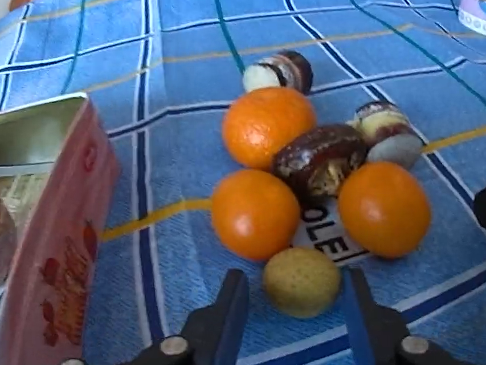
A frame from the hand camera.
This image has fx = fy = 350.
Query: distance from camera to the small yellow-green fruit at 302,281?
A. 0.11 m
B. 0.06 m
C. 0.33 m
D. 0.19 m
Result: A.
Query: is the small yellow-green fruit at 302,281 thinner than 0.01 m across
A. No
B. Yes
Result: A.
